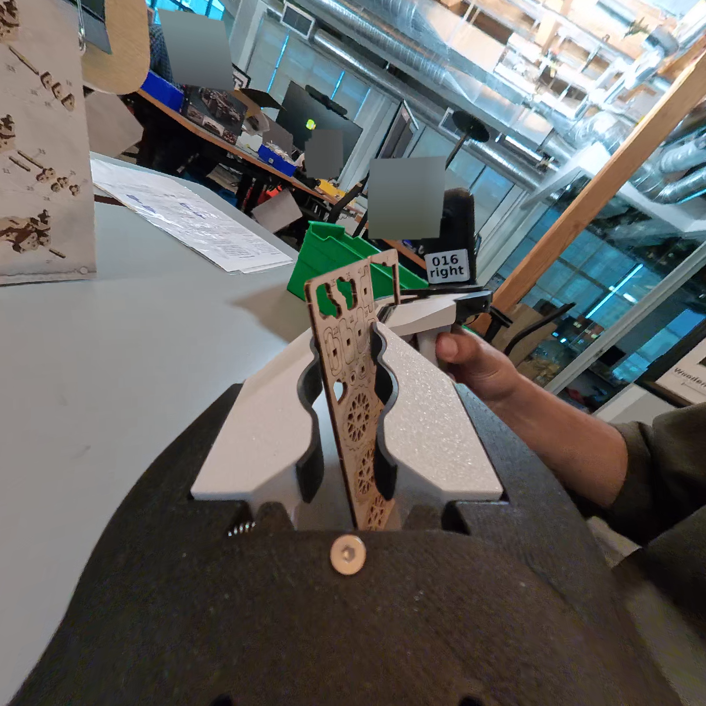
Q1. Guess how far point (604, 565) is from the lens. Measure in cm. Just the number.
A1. 5

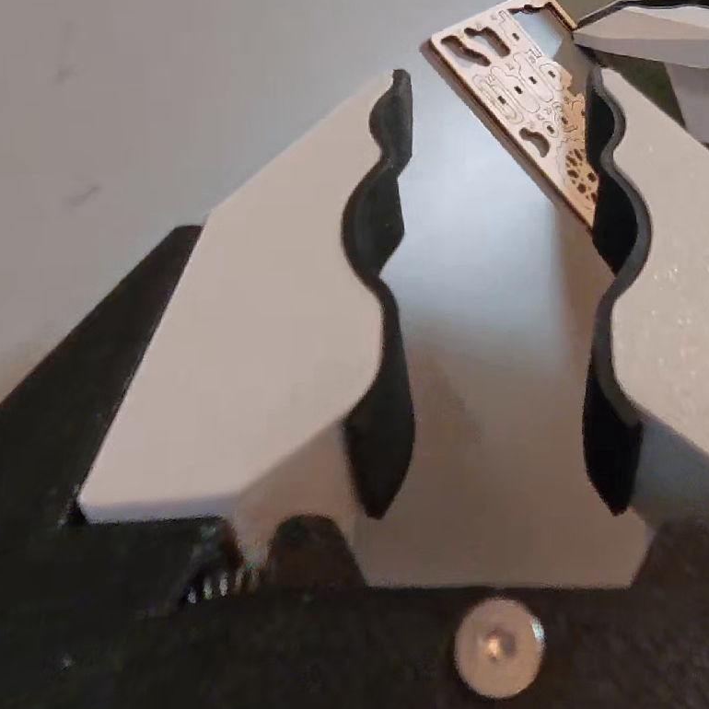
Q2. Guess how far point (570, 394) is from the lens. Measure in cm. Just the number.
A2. 21

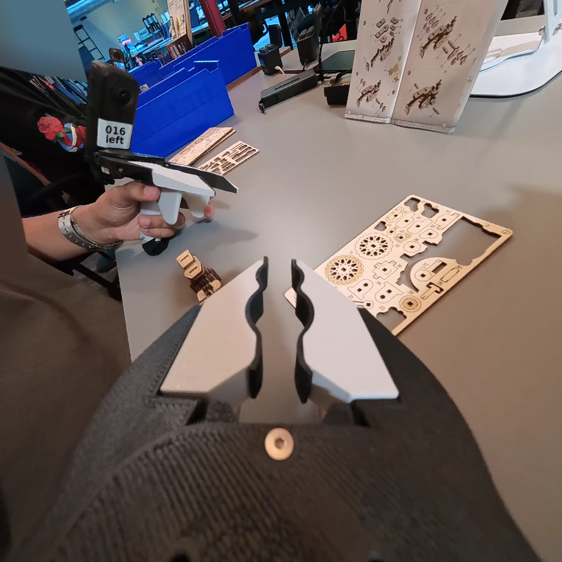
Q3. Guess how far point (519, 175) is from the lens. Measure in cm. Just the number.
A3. 21

